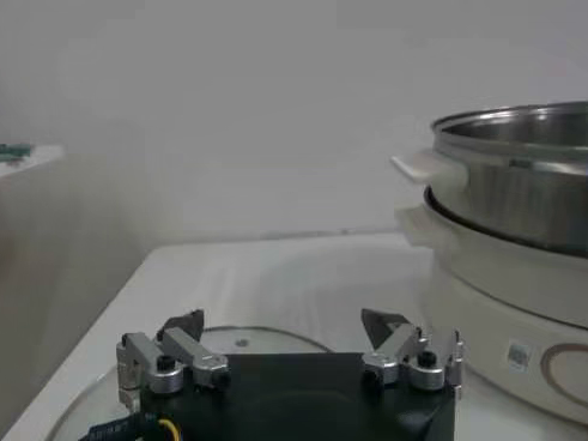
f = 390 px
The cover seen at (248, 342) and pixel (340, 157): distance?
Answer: Approximately 37 cm.
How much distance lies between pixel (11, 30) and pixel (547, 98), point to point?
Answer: Approximately 87 cm.
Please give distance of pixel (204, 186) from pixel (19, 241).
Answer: Approximately 39 cm.
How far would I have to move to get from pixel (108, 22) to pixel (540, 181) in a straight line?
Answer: Approximately 63 cm.
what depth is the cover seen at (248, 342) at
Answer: Approximately 44 cm.
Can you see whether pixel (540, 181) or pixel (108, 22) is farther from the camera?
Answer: Pixel (108, 22).
